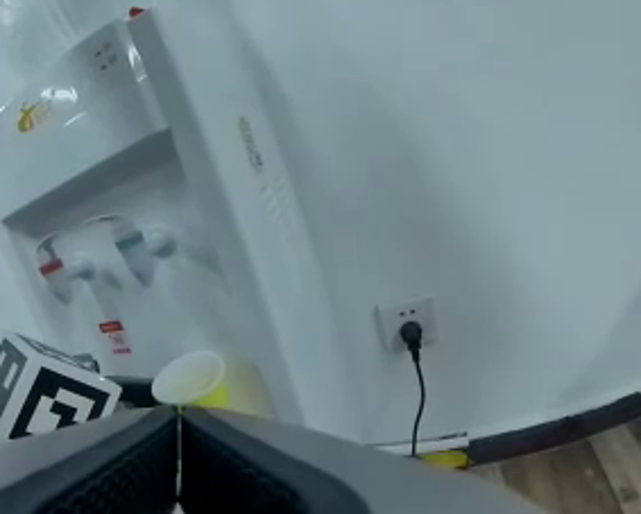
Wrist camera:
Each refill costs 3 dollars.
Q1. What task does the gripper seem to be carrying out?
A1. Getting water with a cup

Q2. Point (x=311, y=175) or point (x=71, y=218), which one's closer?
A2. Pretty sure it's point (x=71, y=218).

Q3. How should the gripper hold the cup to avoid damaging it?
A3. Gently, without squeezing hard

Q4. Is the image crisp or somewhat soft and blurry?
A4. Somewhat soft and blurry

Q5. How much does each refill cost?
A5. Each refill costs 3 dollars.

